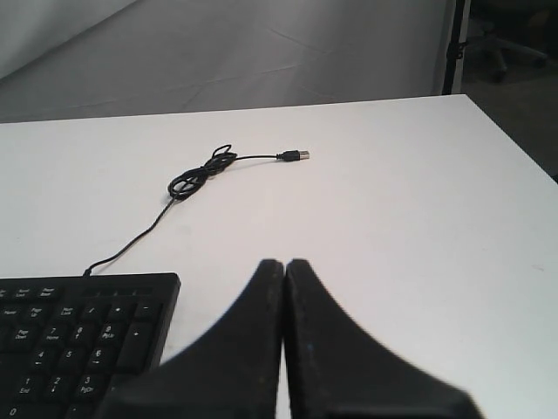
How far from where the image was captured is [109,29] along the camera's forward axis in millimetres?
1017

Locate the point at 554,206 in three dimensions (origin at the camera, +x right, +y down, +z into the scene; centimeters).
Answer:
(28.1, 1.5, 44.2)

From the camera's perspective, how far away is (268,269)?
4.28 inches

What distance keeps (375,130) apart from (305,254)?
27.7 centimetres

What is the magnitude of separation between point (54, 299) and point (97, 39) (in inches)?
33.91

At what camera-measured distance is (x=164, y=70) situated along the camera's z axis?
1.083 metres

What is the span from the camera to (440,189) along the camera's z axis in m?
0.477

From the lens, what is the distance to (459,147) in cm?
55.5

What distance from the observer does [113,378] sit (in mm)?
278

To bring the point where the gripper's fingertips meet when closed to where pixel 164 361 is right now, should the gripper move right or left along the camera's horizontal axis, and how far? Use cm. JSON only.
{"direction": "left", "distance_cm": 8.3}

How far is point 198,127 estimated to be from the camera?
651mm

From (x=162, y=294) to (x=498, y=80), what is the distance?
10.348 feet

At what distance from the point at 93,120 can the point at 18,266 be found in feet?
1.130

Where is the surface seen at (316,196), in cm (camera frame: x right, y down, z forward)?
(4.3, 0.6, 47.7)

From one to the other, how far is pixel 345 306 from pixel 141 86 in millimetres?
924

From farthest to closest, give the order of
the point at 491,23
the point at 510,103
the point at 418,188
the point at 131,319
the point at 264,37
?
1. the point at 491,23
2. the point at 510,103
3. the point at 264,37
4. the point at 418,188
5. the point at 131,319

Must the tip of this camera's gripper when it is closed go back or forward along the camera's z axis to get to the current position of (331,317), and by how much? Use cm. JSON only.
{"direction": "back", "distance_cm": 3.6}

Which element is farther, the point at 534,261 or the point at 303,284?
the point at 534,261

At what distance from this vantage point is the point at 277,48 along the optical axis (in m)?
1.087

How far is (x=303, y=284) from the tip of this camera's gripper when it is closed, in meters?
0.024

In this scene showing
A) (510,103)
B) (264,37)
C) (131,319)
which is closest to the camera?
(131,319)

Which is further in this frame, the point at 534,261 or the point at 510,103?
the point at 510,103

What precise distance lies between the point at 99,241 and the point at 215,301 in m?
0.152

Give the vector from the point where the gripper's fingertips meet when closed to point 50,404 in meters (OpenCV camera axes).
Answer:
(-0.140, 0.096, 0.143)

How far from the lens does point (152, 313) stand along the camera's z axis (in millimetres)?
319

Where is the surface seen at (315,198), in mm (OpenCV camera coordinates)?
(41, 8, 474)
